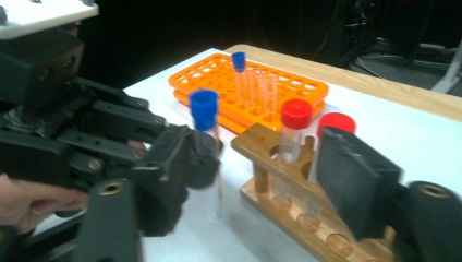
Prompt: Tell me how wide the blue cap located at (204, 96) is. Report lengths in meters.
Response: Approximately 0.014m.

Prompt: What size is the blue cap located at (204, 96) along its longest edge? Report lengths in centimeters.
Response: Approximately 2.2cm.

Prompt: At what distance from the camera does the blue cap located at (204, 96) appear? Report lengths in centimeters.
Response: Approximately 13.0cm.

